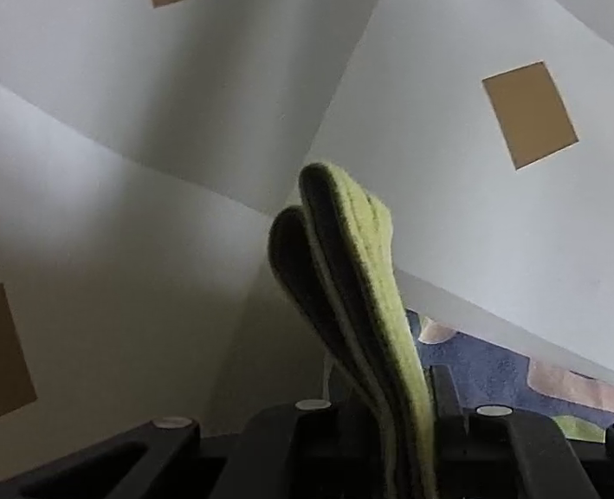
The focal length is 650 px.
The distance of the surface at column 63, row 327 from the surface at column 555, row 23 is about 27.0 centimeters.
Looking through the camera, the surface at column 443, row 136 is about 25.5 centimeters away.
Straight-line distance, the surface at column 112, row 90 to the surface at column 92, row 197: 4.3 centimeters.
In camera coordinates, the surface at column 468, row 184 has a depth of 25.4 centimeters.
